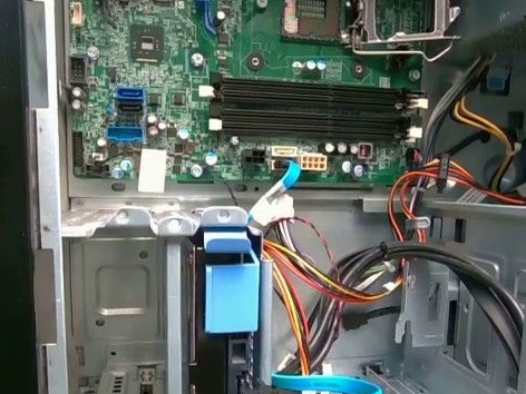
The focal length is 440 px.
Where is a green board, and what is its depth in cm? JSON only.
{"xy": [251, 31], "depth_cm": 29.2}
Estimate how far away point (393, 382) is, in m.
0.34
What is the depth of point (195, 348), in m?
0.17
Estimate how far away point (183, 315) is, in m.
0.17
